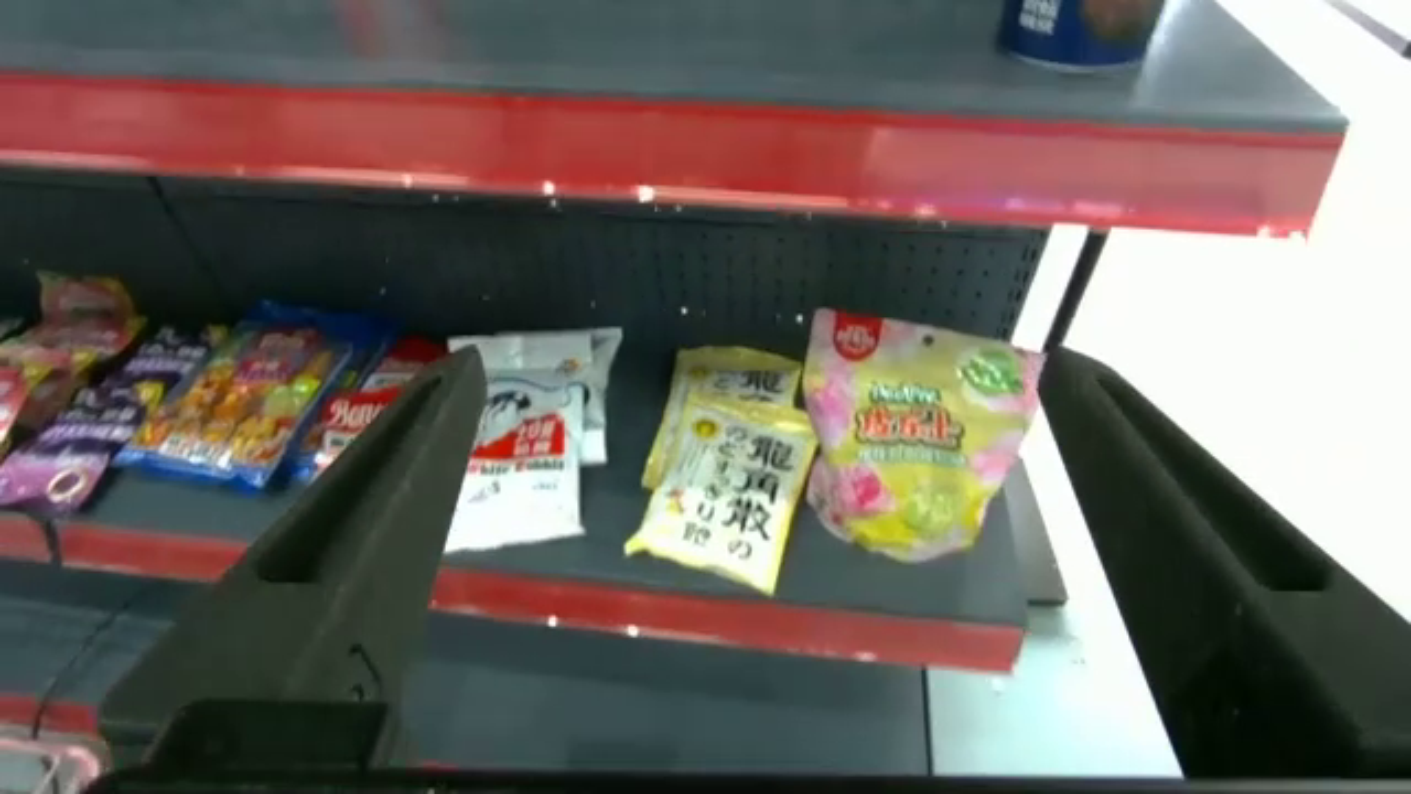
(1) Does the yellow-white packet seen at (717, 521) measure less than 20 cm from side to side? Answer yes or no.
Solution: yes
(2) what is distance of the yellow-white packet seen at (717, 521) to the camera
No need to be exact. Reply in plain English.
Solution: Looks like 63 cm.
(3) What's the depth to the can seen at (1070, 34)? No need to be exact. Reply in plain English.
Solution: It's roughly 31 cm from the lens.
